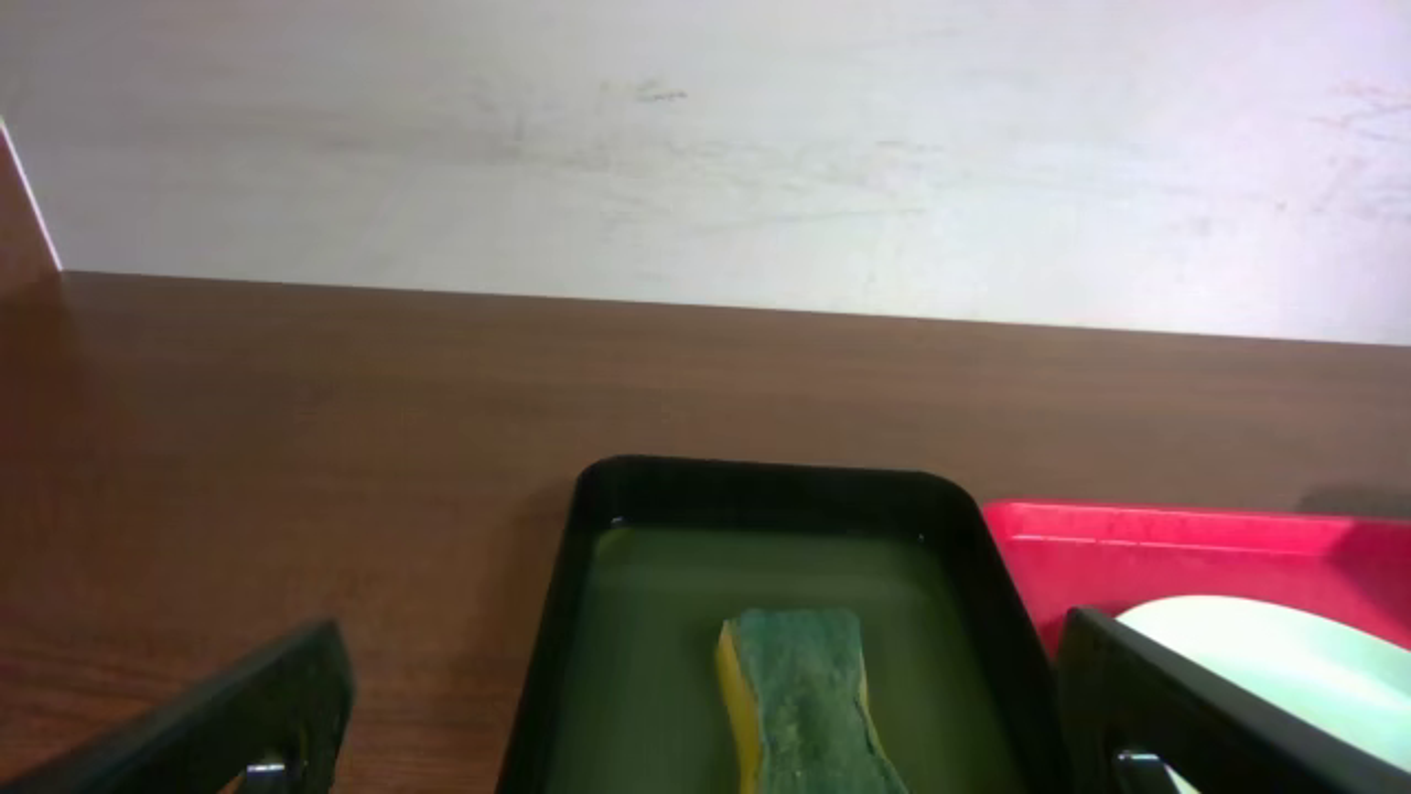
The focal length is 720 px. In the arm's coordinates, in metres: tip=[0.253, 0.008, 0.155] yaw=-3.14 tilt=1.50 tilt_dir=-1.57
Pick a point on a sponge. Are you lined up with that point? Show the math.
Sponge: at (790, 671)
Spot straight below the gripper: below the image
Gap right in the image ≈ 0.039 m
Gap up in the image ≈ 0.111 m
Image right, in the arm's axes = (cos(yaw), sin(yaw)) = (cos(-3.14), sin(-3.14)) = (-1.000, -0.002)
Image up, in the arm's axes = (-sin(yaw), cos(yaw)) = (0.002, -1.000)
Move = gap right · image right + gap up · image up = 0.039 · (-1.000, -0.002) + 0.111 · (0.002, -1.000) = (-0.039, -0.111) m
New position = tip + move = (0.253, 0.008) + (-0.039, -0.111) = (0.214, -0.103) m
Distance to move = √((-0.039)² + (-0.111)²) = 0.118 m
Lined up (within 0.02 m)? 0.118 ≥ 0.02, so no
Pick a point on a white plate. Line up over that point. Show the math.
White plate: at (1315, 664)
Spot straight below the gripper: below the image
Gap right in the image ≈ 0.272 m
Gap up in the image ≈ 0.142 m
Image right, in the arm's axes = (cos(yaw), sin(yaw)) = (cos(-3.14), sin(-3.14)) = (-1.000, -0.002)
Image up, in the arm's axes = (-sin(yaw), cos(yaw)) = (0.002, -1.000)
Move = gap right · image right + gap up · image up = 0.272 · (-1.000, -0.002) + 0.142 · (0.002, -1.000) = (-0.272, -0.143) m
New position = tip + move = (0.253, 0.008) + (-0.272, -0.143) = (-0.019, -0.135) m
Distance to move = √((-0.272)² + (-0.143)²) = 0.307 m
Lined up to begin with (within 0.02 m)? 0.307 ≥ 0.02, so no
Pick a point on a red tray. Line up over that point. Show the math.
Red tray: at (1094, 554)
Spot straight below the gripper: below the image
Gap right in the image ≈ 0.211 m
Gap up in the image ≈ 0.214 m
Image right, in the arm's axes = (cos(yaw), sin(yaw)) = (cos(-3.14), sin(-3.14)) = (-1.000, -0.002)
Image up, in the arm's axes = (-sin(yaw), cos(yaw)) = (0.002, -1.000)
Move = gap right · image right + gap up · image up = 0.211 · (-1.000, -0.002) + 0.214 · (0.002, -1.000) = (-0.211, -0.214) m
New position = tip + move = (0.253, 0.008) + (-0.211, -0.214) = (0.042, -0.206) m
Distance to move = √((-0.211)² + (-0.214)²) = 0.301 m
Lined up to begin with (within 0.02 m)? 0.301 ≥ 0.02, so no
